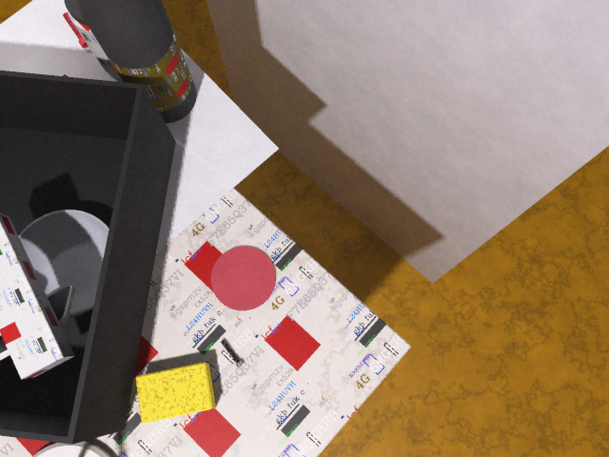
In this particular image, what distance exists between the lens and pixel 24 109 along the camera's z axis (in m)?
0.781

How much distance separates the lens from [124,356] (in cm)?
72.0

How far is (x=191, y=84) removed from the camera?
831 millimetres

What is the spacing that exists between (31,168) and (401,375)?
1143mm

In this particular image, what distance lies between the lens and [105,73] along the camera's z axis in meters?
0.878

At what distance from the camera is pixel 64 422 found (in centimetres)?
70.8

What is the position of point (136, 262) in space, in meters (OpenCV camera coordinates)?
(-0.209, 0.042, 0.729)

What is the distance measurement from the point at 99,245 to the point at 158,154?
151 mm

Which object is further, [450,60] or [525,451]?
[525,451]

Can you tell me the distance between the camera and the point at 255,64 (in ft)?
4.451

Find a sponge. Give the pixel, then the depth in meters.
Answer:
(175, 392), 0.728 meters

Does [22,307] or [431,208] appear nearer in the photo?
[22,307]

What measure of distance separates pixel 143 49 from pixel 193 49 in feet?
4.213

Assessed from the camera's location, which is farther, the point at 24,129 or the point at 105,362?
the point at 24,129

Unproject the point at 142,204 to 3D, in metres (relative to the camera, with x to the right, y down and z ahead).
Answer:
(-0.202, -0.030, 0.727)

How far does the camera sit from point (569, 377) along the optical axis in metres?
1.625

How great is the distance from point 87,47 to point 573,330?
4.752 feet

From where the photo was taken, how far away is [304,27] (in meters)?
1.032
